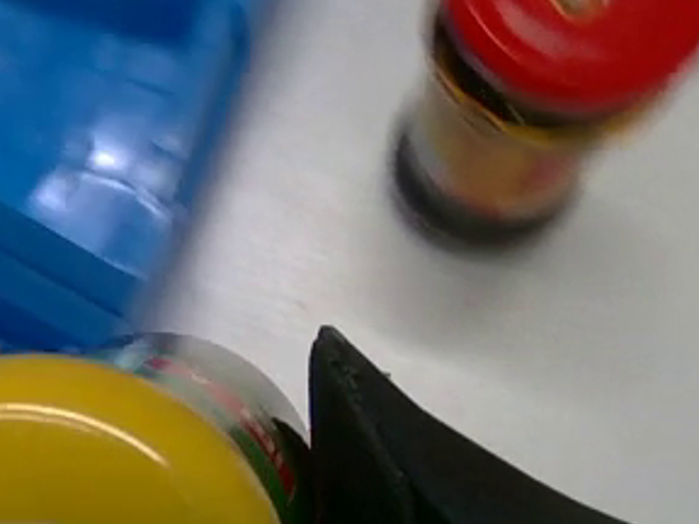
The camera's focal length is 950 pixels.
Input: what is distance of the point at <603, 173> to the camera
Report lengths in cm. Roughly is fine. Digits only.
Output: 37
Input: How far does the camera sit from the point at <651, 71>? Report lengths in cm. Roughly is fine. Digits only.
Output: 23
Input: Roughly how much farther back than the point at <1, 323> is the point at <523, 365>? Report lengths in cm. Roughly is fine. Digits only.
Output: 5
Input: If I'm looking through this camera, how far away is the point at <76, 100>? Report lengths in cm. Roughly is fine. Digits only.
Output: 36
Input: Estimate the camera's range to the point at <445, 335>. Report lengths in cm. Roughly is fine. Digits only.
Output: 35
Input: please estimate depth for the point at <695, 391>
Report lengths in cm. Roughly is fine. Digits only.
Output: 35
